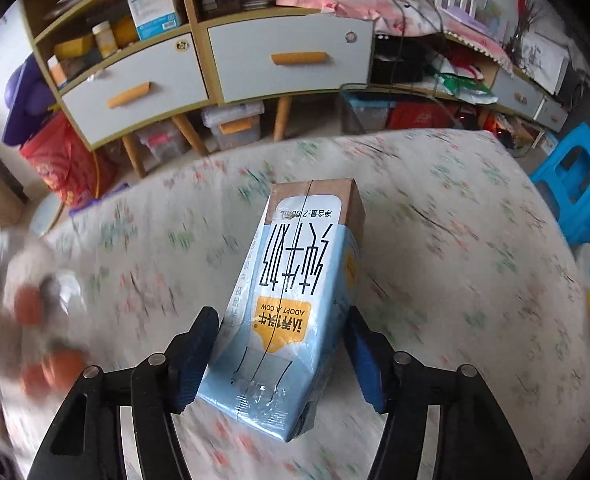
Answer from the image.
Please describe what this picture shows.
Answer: A blue, white and brown carton lies on a table with a floral cover between two black gripper fingers, with white drawers, storage boxes and a blue plastic stool in the background.
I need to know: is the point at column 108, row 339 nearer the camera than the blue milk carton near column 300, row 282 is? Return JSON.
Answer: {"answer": false}
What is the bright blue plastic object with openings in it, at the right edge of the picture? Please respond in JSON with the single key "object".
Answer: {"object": "plastic stool"}
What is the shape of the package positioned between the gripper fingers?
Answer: The package is an elongated rectangular box.
